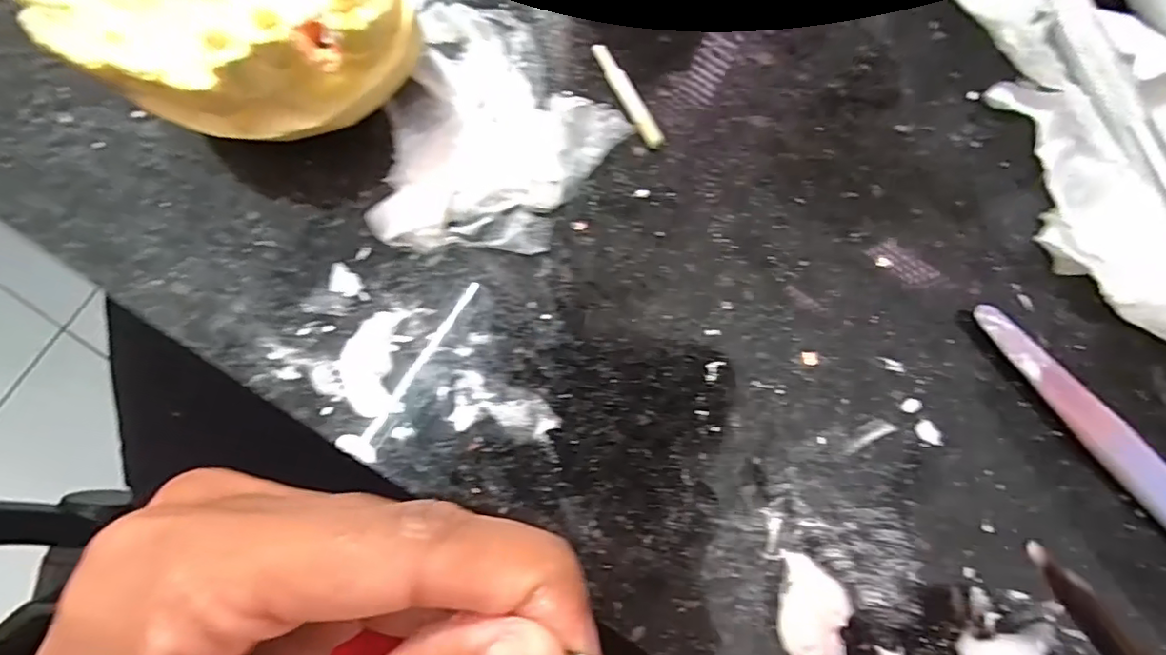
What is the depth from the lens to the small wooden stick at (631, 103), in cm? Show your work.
Edge pixels: (597, 44), (659, 148)
Physical span across the view: about 2.6 cm
Span in pixels = sqrt((659 - 597)^2 + (148 - 44)^2) = 121 px
Focal length: about 560 px
Depth = focal length * physical span / span in pixels = 560 * 2.6 / 121 = 12.0 cm
